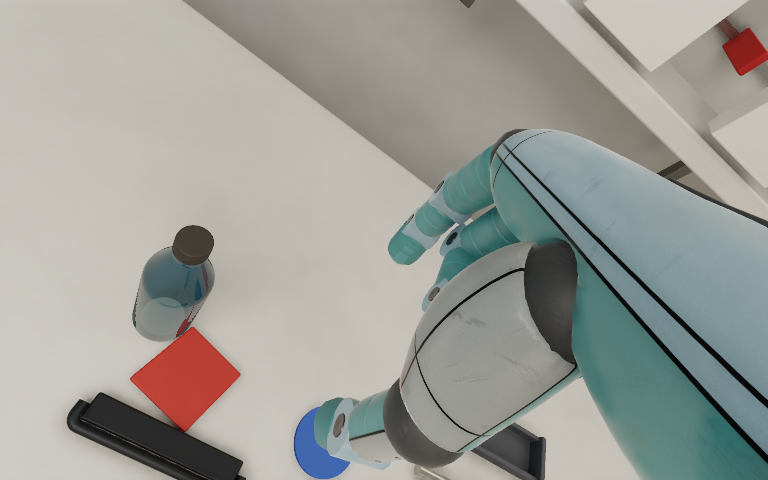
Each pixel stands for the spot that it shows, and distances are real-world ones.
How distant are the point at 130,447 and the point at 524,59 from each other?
151.0 cm

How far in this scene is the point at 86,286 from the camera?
0.49 m

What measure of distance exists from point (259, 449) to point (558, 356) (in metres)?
0.53

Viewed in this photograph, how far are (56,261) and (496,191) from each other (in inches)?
21.94

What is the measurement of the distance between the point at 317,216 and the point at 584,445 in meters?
0.70

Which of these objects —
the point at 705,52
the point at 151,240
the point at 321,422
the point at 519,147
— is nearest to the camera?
the point at 519,147

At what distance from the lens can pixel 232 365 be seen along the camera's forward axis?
0.53 metres

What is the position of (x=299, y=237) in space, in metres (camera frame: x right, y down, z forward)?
(-0.141, -0.004, 0.679)

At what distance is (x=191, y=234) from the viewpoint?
0.36 metres

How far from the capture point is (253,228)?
25.25 inches

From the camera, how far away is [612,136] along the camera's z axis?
152.3 centimetres

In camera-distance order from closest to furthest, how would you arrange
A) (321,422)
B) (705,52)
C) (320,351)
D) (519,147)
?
(519,147)
(321,422)
(320,351)
(705,52)

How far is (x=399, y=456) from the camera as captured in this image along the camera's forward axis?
12.1cm

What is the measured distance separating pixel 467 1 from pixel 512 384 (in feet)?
4.09

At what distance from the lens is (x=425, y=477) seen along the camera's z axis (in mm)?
594

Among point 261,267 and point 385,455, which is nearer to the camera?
point 385,455

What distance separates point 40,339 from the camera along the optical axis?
0.44 meters

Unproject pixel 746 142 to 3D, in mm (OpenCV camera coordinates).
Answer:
(762, -205, 854)

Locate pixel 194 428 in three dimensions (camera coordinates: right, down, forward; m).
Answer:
(-0.225, 0.224, 0.482)

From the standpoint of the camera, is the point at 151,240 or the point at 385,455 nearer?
the point at 385,455

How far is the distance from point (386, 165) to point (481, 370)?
813 mm

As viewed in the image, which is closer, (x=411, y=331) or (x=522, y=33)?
(x=411, y=331)

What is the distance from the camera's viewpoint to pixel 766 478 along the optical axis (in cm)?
4.8
